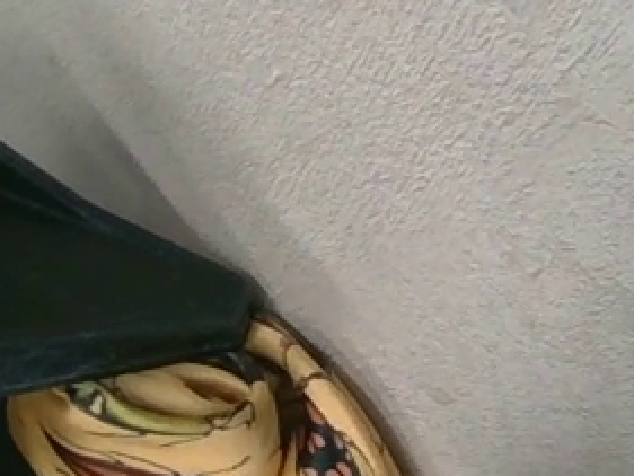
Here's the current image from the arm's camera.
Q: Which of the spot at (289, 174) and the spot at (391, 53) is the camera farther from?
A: the spot at (289, 174)
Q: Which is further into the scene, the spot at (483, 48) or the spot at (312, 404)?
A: the spot at (312, 404)
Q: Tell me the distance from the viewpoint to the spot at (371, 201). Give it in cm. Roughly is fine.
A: roughly 14 centimeters
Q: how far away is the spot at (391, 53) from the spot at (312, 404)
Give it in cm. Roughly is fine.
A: roughly 5 centimeters
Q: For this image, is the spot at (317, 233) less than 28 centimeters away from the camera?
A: yes
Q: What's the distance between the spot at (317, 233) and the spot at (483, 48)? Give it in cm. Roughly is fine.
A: roughly 4 centimeters
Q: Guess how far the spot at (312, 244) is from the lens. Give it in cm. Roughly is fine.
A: roughly 15 centimeters
